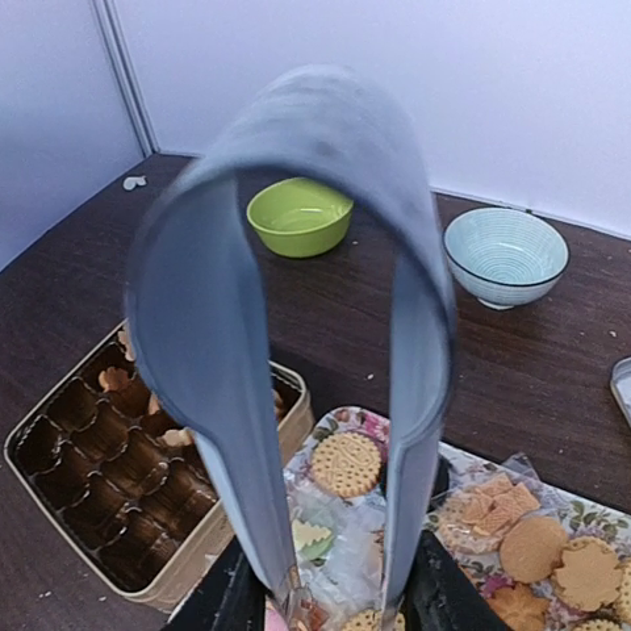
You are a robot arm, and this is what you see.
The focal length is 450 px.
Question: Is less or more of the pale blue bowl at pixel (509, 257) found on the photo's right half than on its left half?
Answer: More

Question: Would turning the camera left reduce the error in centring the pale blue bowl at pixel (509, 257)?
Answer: No

